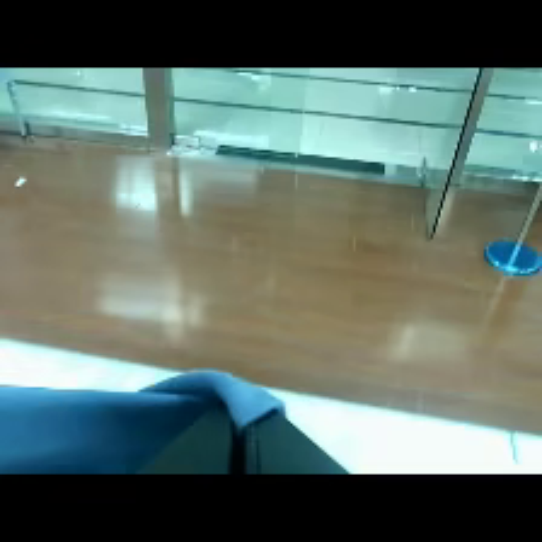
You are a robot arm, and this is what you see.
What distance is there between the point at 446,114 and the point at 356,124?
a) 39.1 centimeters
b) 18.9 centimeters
b

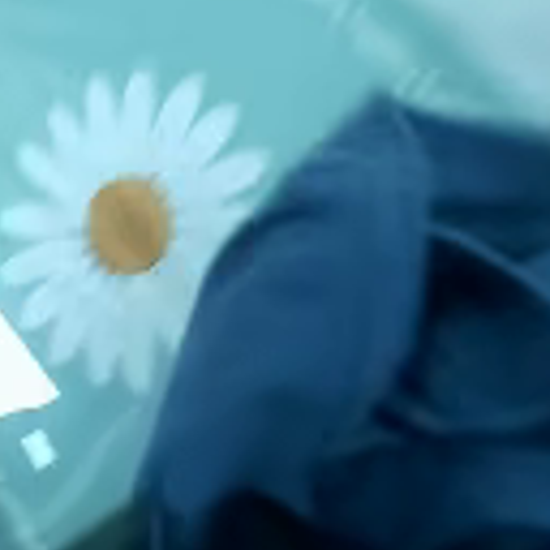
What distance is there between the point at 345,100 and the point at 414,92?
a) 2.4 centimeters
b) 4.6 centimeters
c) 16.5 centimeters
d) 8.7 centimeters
a

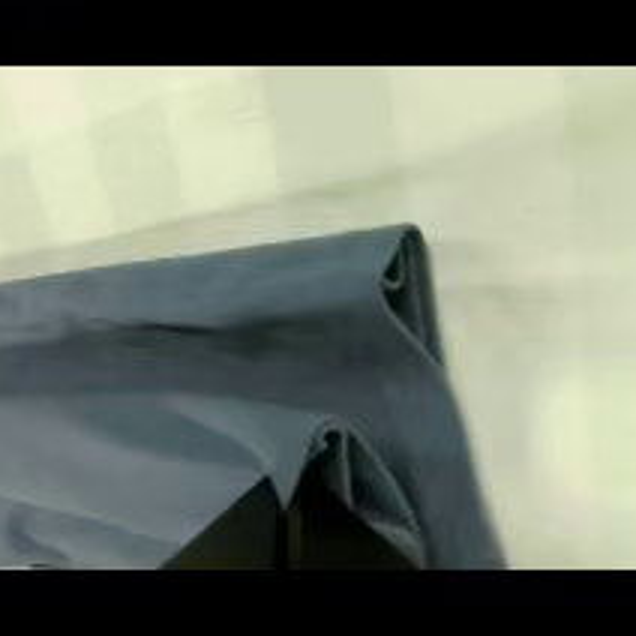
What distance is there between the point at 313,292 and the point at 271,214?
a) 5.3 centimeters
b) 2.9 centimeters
b

